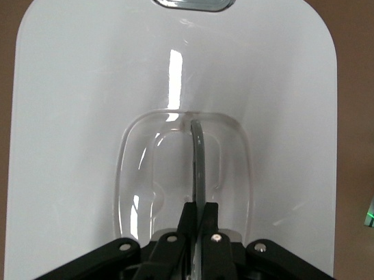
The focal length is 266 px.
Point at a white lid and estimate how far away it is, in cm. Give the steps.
Position in the image: (99, 89)
Opposite edges: (11, 123), (336, 131)
Span in the image = sqrt((336 - 11)^2 + (131 - 123)^2) = 325 px
Real span ≈ 21.8 cm
Distance from the camera = focal length * real span / span in the image = 266 * 21.8 / 325 = 17.8 cm
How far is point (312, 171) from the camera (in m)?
0.197
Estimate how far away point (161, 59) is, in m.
0.191
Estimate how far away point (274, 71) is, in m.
0.199
